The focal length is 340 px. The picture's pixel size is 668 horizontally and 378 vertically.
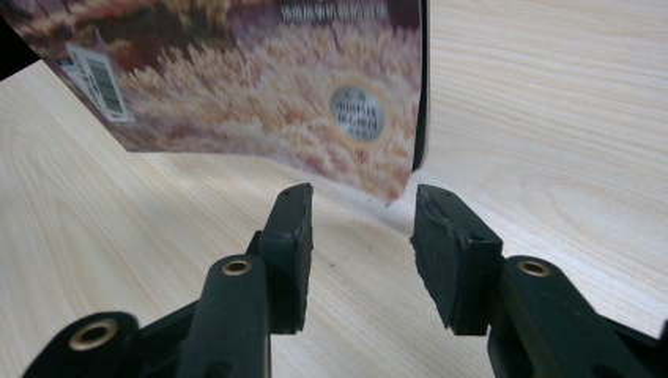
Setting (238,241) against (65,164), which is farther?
(65,164)

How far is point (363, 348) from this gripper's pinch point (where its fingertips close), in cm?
7.6

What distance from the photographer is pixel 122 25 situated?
0.159 meters

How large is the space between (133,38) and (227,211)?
10.6 centimetres

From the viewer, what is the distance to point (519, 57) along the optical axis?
9.90 inches

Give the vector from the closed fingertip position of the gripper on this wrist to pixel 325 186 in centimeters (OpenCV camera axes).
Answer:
(-1.4, -0.8, 10.1)

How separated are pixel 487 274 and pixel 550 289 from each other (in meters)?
0.012

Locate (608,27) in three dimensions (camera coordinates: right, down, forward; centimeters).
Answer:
(20.4, -11.9, 25.1)

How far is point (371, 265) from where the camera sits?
0.176m

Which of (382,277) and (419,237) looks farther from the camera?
(382,277)

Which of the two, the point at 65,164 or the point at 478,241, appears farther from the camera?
the point at 65,164

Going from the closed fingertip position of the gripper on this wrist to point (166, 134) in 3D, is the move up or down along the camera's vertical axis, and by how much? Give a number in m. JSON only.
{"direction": "up", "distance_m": 0.039}

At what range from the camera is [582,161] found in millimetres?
187

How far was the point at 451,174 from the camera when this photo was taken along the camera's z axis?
0.200 meters

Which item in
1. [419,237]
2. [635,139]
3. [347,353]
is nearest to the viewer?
[419,237]

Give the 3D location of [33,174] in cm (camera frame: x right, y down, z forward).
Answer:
(-25.2, -1.2, 28.6)

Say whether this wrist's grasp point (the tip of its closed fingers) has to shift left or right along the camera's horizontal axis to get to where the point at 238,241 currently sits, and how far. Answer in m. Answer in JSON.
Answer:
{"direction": "left", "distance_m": 0.064}

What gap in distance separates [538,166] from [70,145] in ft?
1.204

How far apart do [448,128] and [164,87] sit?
0.170 meters

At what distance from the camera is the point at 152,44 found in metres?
0.162

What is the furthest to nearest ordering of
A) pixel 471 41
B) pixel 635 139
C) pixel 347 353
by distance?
pixel 471 41, pixel 635 139, pixel 347 353

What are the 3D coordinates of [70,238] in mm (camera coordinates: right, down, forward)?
(-179, 34, 231)

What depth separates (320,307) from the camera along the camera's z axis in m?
0.167

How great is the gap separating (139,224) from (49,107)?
0.779 ft

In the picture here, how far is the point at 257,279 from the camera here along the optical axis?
2.64 inches

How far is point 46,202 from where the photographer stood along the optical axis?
260 mm

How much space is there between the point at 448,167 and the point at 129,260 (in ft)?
0.660
